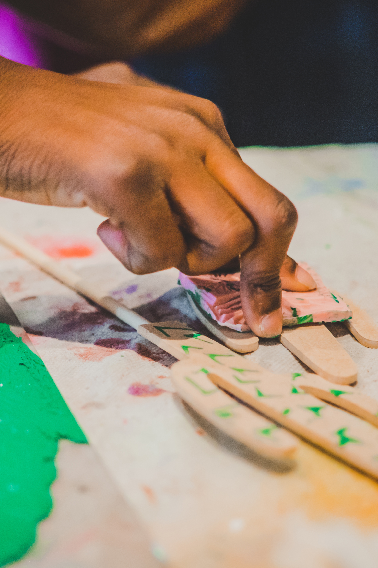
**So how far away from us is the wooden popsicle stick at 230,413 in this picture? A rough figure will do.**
16 cm

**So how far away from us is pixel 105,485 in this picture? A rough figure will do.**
16 cm

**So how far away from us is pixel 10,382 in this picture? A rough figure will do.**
19 cm

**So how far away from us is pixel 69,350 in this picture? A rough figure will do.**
21 cm

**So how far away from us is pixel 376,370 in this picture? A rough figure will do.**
20 cm

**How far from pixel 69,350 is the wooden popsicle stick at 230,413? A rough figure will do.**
8 cm

